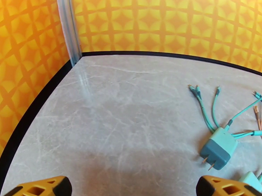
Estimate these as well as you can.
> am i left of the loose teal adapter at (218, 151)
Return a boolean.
true
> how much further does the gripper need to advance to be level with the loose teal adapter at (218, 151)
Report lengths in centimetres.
5.3 cm
